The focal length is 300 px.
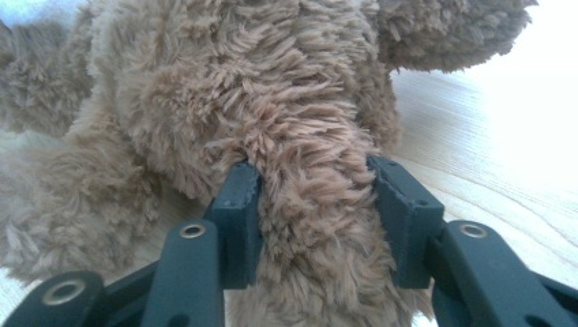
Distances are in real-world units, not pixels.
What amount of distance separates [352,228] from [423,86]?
6.73 inches

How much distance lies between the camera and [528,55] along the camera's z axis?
220 mm

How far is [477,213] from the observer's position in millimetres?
147

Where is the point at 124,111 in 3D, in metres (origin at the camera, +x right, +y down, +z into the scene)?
(-0.057, -0.018, 0.103)

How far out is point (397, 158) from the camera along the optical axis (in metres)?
0.176

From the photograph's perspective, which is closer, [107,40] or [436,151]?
[107,40]

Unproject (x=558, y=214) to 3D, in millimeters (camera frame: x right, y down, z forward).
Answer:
(130, 25, 142)

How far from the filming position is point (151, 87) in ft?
0.312

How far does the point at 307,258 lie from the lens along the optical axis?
0.080 meters

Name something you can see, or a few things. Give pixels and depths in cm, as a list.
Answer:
- furry limb (314, 205): 8.2 cm

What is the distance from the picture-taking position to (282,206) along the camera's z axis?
0.081 metres

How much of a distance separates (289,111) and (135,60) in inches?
2.14

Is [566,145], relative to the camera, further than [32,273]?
Yes

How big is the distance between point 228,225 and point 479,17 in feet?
0.405

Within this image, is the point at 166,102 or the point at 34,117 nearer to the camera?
the point at 166,102

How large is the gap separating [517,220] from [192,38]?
164mm

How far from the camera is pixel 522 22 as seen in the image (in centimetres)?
11.6

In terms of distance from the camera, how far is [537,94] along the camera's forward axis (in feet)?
0.635
